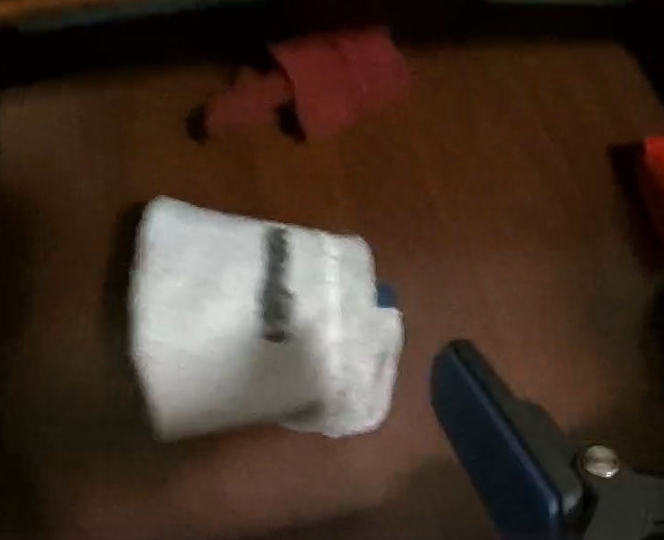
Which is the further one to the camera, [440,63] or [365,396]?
[440,63]

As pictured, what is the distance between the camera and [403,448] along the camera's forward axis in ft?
0.646

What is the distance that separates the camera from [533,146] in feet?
0.859

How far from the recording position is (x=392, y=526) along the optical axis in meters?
0.186

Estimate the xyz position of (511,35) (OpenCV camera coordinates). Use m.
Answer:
(0.110, -0.129, 0.290)

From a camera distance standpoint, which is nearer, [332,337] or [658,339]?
[332,337]

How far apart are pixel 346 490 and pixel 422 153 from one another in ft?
0.478

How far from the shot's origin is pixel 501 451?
0.287 feet

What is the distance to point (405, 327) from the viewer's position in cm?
21.3

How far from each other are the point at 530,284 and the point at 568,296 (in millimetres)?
22

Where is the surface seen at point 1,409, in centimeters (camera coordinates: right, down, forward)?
(-11.4, 5.4, 16.7)

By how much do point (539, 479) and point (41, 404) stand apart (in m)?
0.165

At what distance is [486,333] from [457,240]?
41 mm

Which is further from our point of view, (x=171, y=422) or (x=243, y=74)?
(x=243, y=74)

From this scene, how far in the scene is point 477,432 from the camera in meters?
0.097

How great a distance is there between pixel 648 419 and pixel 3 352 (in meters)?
0.276

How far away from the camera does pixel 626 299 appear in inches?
9.63

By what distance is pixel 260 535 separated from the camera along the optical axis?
0.175 meters

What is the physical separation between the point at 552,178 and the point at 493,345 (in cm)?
9.4

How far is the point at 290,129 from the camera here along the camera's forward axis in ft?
0.767

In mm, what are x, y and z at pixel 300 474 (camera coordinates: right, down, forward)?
(-8, 72, 186)
